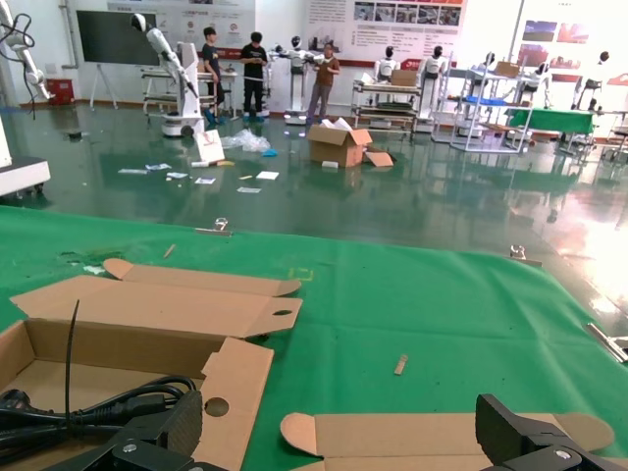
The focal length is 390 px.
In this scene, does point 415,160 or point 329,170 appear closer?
point 329,170

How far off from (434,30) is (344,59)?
4.413 feet

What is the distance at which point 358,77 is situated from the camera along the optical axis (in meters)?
5.924

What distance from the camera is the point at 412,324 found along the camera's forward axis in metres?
0.526

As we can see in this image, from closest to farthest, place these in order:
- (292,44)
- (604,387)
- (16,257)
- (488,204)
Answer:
(604,387)
(16,257)
(488,204)
(292,44)

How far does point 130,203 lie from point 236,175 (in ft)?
3.796

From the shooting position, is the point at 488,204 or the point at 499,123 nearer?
the point at 488,204

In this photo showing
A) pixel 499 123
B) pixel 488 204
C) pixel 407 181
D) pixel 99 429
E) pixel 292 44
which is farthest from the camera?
pixel 292 44

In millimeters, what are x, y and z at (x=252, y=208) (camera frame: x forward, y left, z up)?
(3131, 515, 240)

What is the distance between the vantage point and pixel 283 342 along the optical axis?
1.548 feet

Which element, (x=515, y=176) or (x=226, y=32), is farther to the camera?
(x=226, y=32)

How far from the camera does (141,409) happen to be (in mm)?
336

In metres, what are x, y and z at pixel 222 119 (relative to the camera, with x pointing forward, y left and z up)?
(6.165, 1.508, 1.909)

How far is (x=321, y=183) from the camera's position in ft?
12.511

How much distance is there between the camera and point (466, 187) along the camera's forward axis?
376.3 centimetres

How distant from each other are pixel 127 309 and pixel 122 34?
6.781 metres

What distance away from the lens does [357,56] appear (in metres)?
5.831

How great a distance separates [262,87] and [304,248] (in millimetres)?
6033

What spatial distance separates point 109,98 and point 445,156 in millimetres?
5313

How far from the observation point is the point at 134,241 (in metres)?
0.693

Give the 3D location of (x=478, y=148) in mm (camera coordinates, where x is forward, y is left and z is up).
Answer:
(4951, -2099, 1156)

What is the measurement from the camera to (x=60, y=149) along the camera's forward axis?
4.251 metres

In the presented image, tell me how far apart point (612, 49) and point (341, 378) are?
6.577 metres
